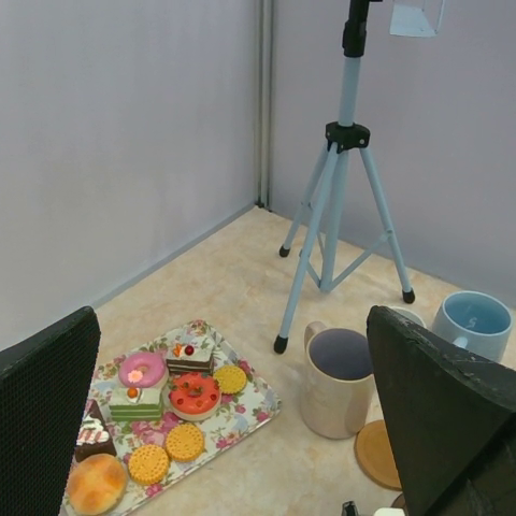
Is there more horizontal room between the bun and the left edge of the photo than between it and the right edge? no
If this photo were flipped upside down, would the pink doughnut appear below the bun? yes
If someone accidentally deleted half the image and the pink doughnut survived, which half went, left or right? right
